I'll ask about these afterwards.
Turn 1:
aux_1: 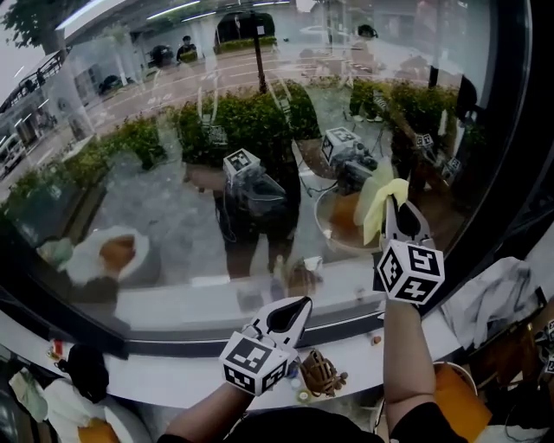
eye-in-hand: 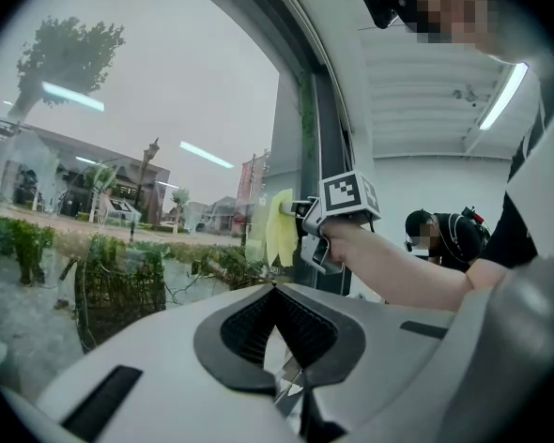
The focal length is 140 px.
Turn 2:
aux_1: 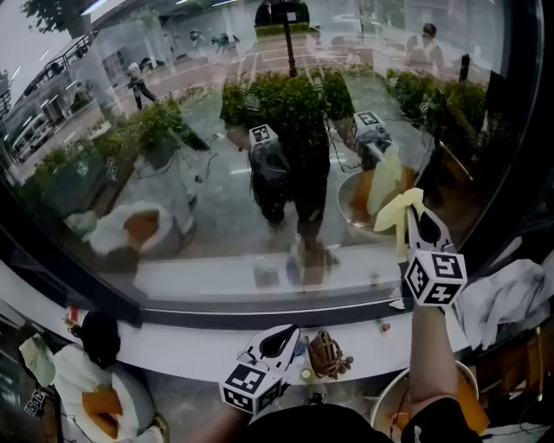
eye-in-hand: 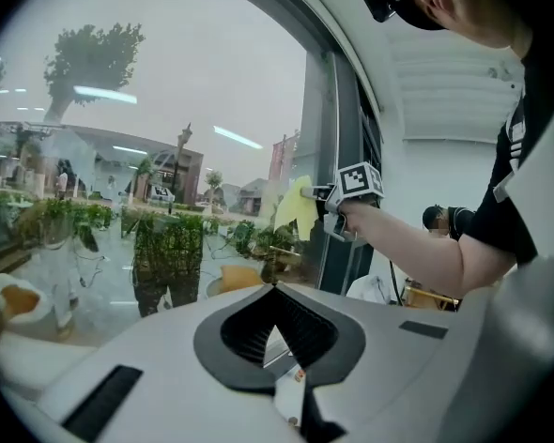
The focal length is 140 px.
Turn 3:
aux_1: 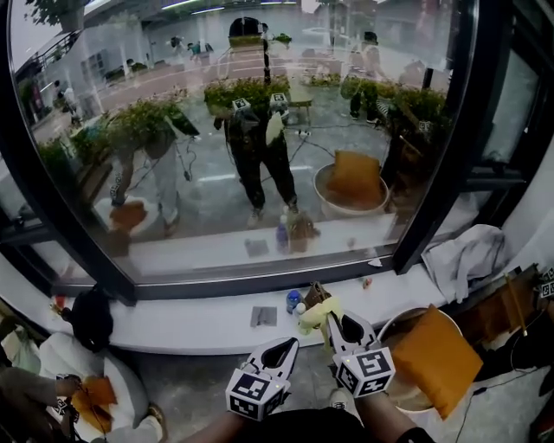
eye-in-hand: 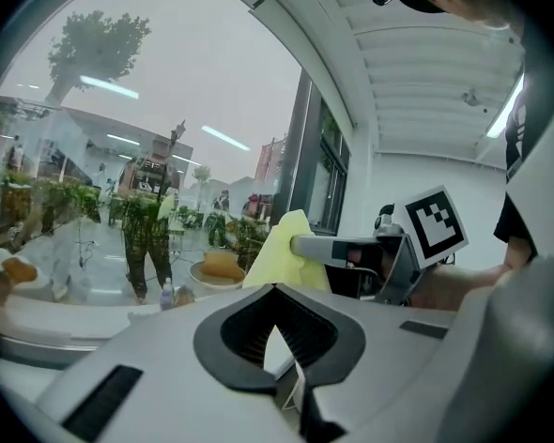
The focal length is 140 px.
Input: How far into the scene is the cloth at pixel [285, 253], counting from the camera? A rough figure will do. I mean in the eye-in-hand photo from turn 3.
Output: 178 millimetres
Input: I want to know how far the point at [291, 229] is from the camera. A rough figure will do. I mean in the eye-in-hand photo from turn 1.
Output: 318 millimetres
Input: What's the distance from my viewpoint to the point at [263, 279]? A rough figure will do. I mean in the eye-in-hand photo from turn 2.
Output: 579 millimetres
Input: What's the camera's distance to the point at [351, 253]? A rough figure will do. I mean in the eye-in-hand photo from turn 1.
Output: 209 millimetres
